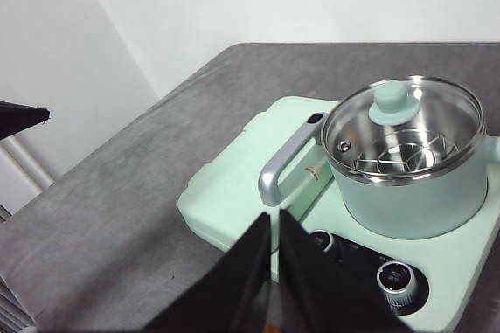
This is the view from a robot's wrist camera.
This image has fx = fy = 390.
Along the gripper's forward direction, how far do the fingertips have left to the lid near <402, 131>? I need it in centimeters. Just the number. 25.2
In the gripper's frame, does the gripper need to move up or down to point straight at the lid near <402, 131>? down
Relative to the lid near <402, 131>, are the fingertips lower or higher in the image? lower
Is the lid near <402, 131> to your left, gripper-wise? no
